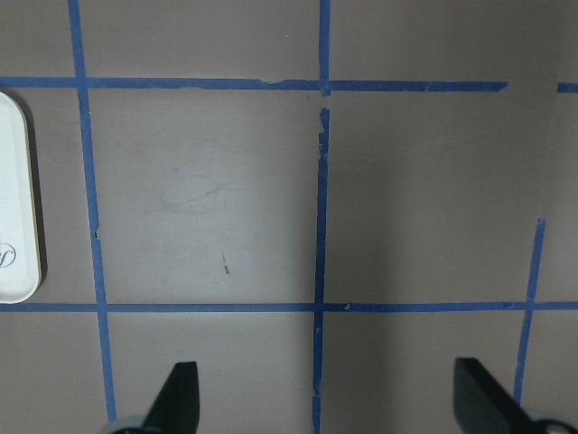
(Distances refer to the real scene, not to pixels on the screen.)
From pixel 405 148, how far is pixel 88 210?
1.109ft

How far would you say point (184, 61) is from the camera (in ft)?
1.347

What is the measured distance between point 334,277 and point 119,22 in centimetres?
33.7

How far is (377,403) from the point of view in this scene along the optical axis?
0.503 m

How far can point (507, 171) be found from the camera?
1.455ft

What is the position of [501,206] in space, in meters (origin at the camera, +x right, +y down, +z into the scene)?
(0.227, -0.013, 0.452)

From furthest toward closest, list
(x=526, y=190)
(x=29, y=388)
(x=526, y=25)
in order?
(x=29, y=388) > (x=526, y=190) > (x=526, y=25)

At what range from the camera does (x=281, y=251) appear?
0.457m

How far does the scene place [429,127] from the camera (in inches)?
16.97

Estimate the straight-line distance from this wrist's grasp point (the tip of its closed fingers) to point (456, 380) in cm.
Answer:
4.7

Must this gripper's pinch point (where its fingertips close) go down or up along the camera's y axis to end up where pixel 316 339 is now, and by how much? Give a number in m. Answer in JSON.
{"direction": "down", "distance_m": 0.081}

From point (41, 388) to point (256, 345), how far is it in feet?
0.838

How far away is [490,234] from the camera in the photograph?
45.9cm

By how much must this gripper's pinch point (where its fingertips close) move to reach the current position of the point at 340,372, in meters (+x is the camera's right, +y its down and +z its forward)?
(0.045, 0.123, 0.331)

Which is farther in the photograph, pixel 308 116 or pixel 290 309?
pixel 290 309

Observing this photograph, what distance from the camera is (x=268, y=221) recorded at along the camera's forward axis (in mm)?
449

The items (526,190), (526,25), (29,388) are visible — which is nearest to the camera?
(526,25)

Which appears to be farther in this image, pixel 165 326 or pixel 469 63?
pixel 165 326

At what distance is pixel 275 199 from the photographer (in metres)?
0.444

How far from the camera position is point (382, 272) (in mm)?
465

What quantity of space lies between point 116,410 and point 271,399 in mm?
183

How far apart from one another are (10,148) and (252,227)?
256mm

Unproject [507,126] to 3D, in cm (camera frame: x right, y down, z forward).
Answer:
(22.3, -9.6, 43.3)

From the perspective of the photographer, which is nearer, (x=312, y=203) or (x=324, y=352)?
(x=312, y=203)

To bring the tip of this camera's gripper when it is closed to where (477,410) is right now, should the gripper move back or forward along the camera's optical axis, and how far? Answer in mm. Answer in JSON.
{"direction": "back", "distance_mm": 33}

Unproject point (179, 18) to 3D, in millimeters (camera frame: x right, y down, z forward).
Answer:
(-108, -192, 402)
